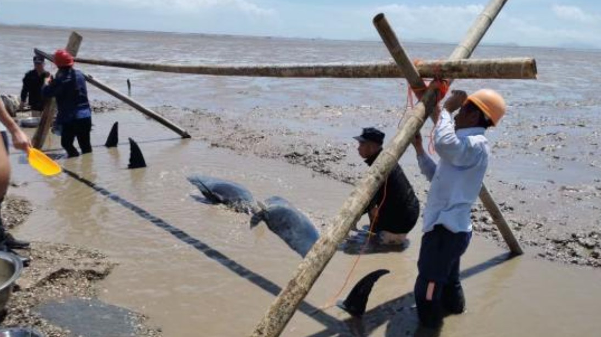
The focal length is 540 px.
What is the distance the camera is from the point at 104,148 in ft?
30.8

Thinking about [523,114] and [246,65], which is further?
[523,114]

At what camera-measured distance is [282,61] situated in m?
34.0

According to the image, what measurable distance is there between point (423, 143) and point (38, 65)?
7.52m

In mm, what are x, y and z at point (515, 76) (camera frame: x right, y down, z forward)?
(1239, -531, 3100)

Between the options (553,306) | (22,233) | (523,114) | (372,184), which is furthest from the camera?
(523,114)

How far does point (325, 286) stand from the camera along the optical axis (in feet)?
14.7

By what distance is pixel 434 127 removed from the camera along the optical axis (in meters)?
3.61

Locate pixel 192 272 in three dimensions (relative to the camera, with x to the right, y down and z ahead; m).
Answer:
(-0.93, 0.90, 4.65)

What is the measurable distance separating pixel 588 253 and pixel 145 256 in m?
4.26

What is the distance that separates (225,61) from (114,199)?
26.6 metres

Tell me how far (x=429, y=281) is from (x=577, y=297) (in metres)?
1.57

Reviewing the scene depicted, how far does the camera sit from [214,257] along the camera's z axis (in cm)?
498

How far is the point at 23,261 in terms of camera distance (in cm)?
433

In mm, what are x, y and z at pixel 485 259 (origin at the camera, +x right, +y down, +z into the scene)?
(1774, 868, 5152)

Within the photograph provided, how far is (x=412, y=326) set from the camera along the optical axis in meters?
3.96

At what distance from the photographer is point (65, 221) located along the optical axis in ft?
19.0

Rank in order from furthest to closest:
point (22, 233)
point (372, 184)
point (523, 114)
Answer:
1. point (523, 114)
2. point (22, 233)
3. point (372, 184)

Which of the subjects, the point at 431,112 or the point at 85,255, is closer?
the point at 431,112

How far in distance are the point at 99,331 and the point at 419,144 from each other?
102 inches

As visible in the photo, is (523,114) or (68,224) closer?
(68,224)

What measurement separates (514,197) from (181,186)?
439 cm

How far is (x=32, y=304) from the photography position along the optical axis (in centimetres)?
377
